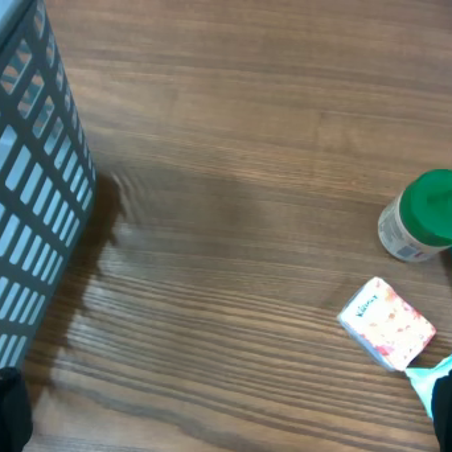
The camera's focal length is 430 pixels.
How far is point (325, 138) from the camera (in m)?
0.482
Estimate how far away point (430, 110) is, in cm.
49.8
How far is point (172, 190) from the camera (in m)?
0.456
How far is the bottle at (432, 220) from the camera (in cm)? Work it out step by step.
Physical size ≈ 6.5 cm
Edge pixels: (410, 183), (449, 248)
Size in pixels = √((449 − 410)² + (248 − 183)²) = 76 px
Distance = focal length × physical size ÷ size in pixels = 430 × 6.5 ÷ 76 = 36.8 cm
